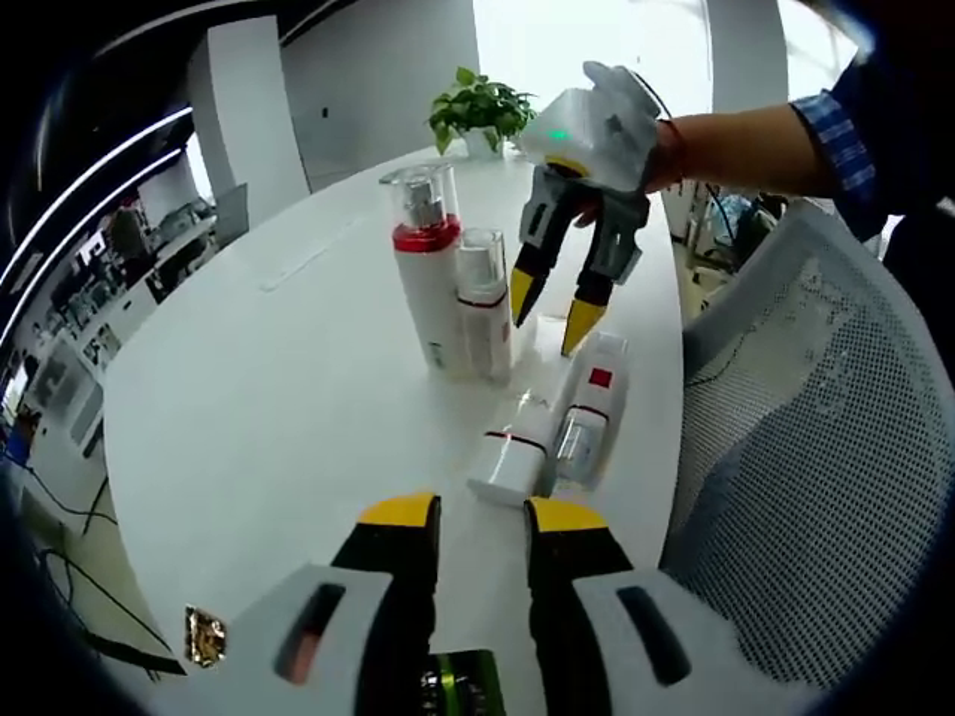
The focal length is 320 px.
A gripper closing on the bottle at 482,272 needs an opening of about 3 cm.
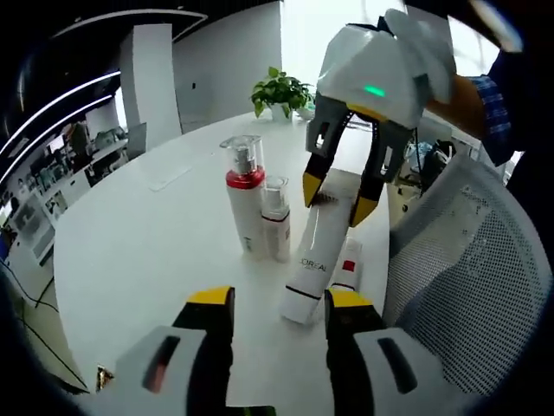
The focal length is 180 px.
A gripper closing on the taller white bottle at 245,178 needs an opening of about 4 cm.
